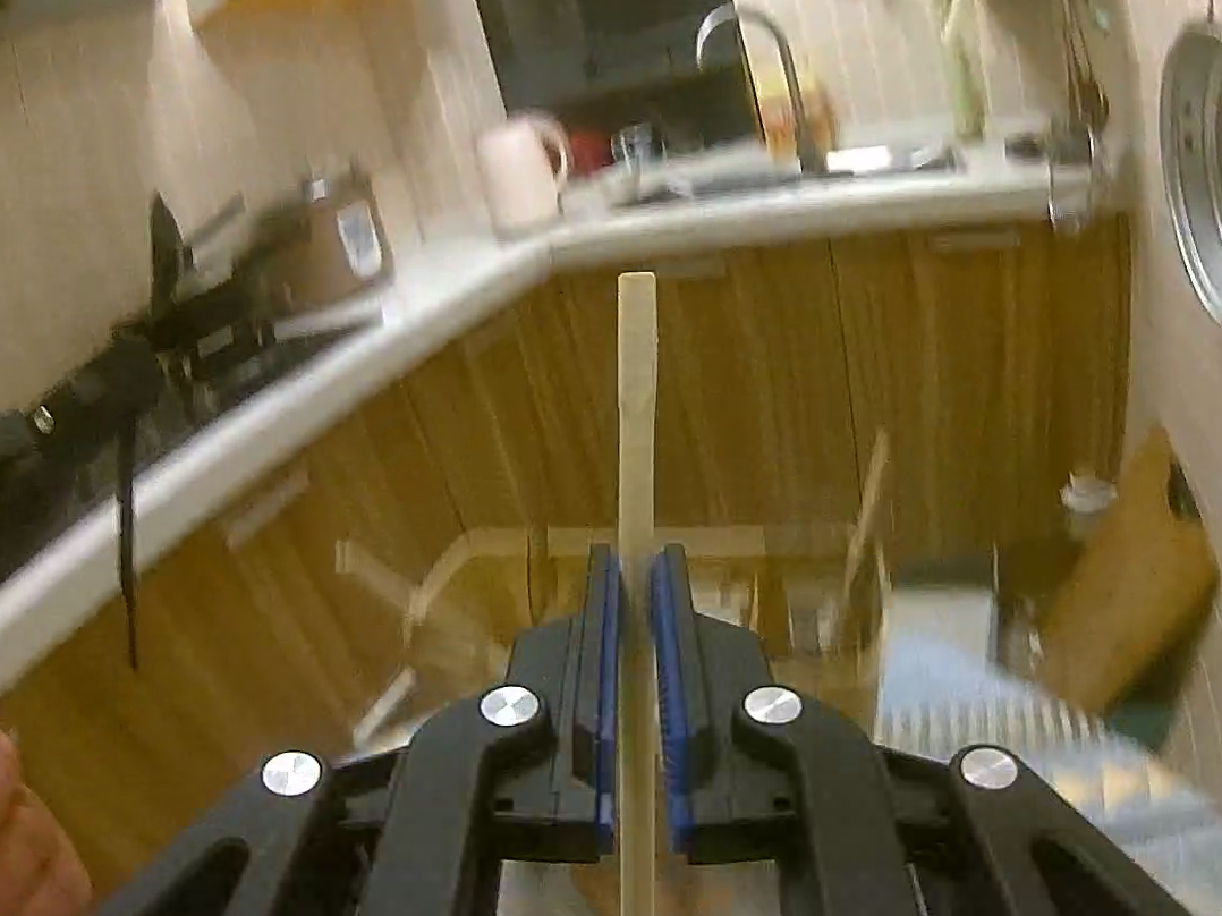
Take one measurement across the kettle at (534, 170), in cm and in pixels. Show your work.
Real size ≈ 18.6 cm
Edges: (482, 181), (569, 164)
Size in pixels = √((569 − 482)² + (181 − 164)²) = 89 px
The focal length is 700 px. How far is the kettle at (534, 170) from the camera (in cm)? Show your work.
Distance from the camera = focal length × real size / size in pixels = 700 × 18.6 / 89 = 146.3 cm
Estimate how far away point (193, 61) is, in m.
1.10
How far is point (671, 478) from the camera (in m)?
1.45
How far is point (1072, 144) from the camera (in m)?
0.89
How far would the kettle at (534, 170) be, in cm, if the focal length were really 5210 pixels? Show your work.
Distance from the camera = focal length × real size / size in pixels = 5210 × 18.6 / 89 = 1088.8 cm
